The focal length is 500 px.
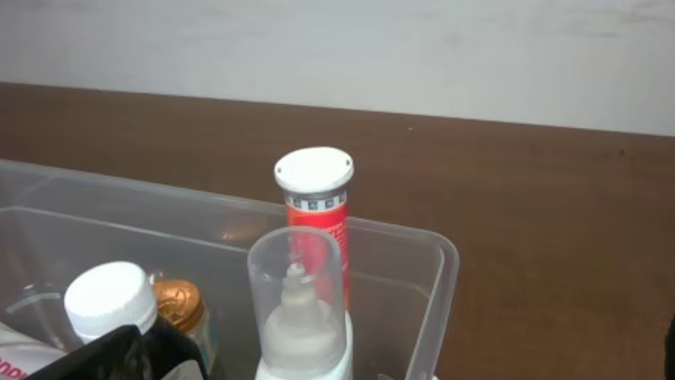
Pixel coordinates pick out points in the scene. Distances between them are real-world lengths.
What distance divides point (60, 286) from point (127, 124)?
0.307 m

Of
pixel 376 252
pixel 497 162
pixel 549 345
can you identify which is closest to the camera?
pixel 376 252

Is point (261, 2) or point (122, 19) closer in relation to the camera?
point (261, 2)

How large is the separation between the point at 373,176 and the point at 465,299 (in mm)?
189

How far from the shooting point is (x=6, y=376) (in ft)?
0.873

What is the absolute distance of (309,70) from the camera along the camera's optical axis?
2.080ft

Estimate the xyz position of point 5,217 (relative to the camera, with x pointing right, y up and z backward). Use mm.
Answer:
(-219, -18, -351)

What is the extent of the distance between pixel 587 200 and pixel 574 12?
0.701 feet

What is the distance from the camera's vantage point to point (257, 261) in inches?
6.76

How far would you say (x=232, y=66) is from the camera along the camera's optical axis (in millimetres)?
662

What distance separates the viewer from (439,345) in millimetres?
192

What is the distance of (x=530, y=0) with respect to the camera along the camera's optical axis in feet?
1.682

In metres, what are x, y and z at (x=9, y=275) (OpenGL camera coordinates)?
(-0.224, -0.058, -0.365)

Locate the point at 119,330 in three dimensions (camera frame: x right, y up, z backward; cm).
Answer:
(-3.8, -2.5, -9.3)

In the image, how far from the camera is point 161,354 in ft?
0.730

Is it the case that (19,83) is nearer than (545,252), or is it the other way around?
(545,252)

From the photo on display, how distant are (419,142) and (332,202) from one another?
0.356 metres

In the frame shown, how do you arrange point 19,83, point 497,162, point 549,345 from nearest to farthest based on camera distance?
point 549,345 < point 497,162 < point 19,83

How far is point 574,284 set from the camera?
348mm

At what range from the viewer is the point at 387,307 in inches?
10.77

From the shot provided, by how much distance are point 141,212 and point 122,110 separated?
42.2 cm

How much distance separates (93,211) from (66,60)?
1.671 ft

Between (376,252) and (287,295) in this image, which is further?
(376,252)
